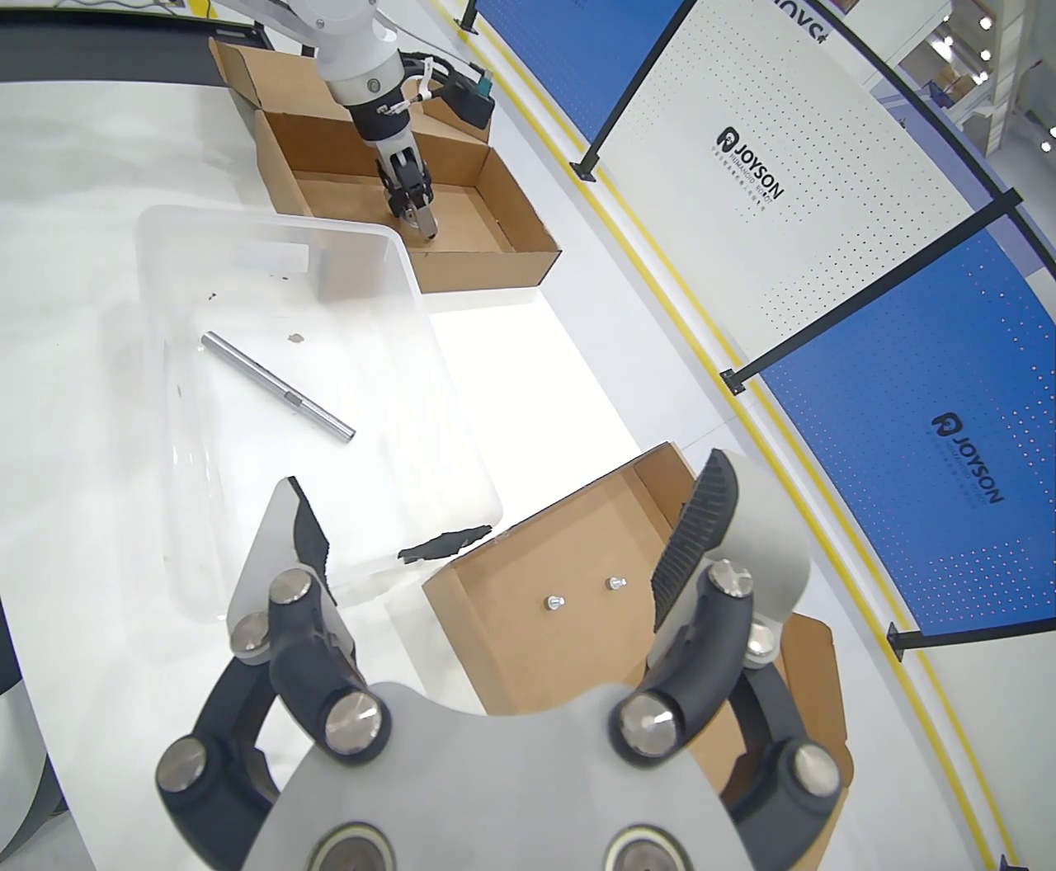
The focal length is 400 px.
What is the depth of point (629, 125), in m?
1.849
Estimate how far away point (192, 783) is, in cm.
6.1
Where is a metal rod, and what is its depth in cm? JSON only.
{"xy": [275, 385], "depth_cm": 34.5}
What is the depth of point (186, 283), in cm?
33.1
